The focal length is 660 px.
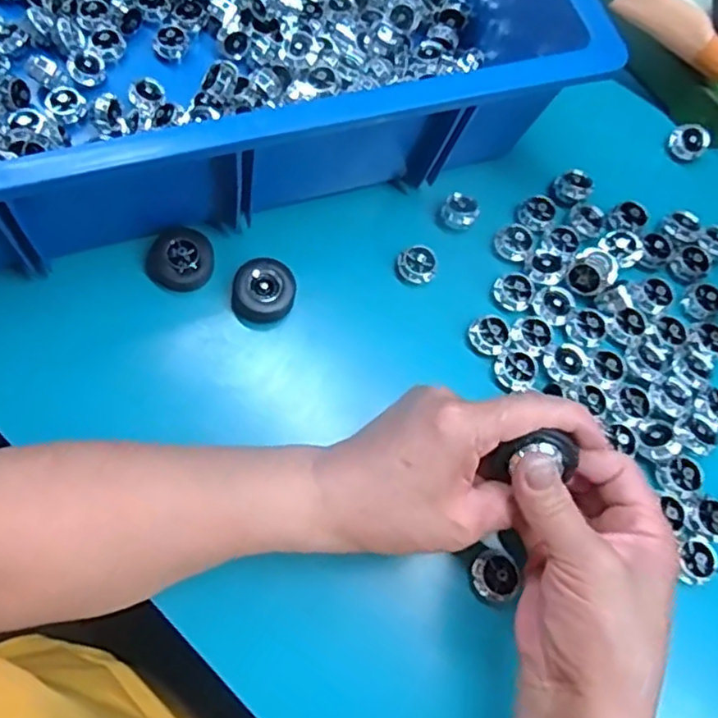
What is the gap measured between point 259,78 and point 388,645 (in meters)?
0.354

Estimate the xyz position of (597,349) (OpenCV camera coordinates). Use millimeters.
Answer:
(145, -9, 431)

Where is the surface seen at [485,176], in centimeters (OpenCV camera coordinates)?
(8.6, -13.0, 46.6)

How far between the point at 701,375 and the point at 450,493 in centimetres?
21.5

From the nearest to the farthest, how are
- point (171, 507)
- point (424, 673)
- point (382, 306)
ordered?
point (171, 507)
point (424, 673)
point (382, 306)

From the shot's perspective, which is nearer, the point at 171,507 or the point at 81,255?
the point at 171,507

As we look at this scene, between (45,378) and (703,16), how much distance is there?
50.8 centimetres

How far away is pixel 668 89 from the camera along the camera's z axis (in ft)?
1.692

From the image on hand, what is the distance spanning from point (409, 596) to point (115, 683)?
199 mm

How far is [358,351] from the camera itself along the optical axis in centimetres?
41.0

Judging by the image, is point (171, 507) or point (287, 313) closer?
point (171, 507)

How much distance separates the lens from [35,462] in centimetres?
30.7

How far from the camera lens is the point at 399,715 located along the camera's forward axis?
0.366 metres

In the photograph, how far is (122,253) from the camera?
40.4cm

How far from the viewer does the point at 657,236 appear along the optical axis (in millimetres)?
466

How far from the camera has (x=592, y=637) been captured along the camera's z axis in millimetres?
298

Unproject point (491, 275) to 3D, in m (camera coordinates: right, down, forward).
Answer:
(0.084, -0.057, 0.440)

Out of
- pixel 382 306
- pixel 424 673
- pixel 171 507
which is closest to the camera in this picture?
pixel 171 507

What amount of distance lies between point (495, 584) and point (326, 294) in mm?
190

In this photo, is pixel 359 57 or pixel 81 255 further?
pixel 359 57

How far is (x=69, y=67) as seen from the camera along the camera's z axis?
41.0cm

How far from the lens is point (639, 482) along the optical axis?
13.46 inches

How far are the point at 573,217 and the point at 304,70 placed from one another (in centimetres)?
20.8
